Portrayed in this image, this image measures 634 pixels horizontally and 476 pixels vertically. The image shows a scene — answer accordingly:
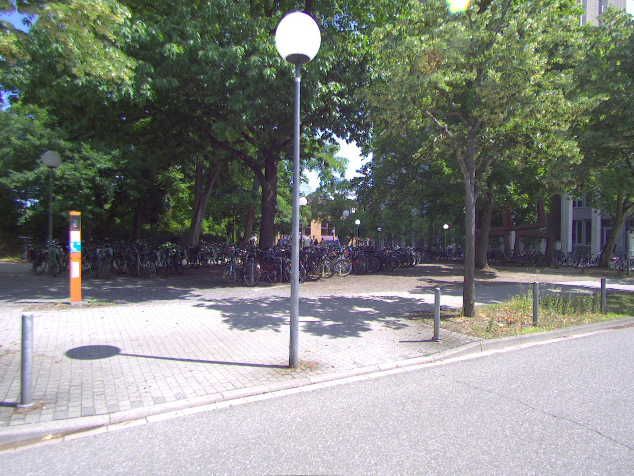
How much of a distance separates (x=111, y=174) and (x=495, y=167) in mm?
19589

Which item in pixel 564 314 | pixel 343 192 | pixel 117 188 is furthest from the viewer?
pixel 343 192

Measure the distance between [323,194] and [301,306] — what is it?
68534mm

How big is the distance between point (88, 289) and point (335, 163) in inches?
930

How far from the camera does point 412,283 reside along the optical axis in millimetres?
12400

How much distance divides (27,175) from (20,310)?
647 inches

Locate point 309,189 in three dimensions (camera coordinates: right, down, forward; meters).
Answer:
(-1.53, -9.49, 78.82)

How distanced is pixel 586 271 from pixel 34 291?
2327cm

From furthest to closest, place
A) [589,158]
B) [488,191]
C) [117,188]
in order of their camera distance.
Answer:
[117,188] → [488,191] → [589,158]

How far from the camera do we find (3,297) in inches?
295

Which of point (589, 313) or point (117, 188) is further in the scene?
point (117, 188)

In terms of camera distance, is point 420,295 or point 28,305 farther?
point 420,295

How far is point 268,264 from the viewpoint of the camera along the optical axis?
12454 mm

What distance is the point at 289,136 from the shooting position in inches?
182

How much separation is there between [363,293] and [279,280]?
309 cm

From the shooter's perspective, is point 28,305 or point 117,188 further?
point 117,188

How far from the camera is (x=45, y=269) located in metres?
12.6

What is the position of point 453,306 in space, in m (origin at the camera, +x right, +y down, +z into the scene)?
(2.86, 1.38, 8.26)

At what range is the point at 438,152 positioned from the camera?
824 centimetres

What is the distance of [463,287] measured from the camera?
25.2 feet

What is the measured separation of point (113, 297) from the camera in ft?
26.3

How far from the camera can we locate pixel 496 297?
9.94 metres

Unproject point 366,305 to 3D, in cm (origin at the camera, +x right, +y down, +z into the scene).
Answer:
(102, 136, 818)
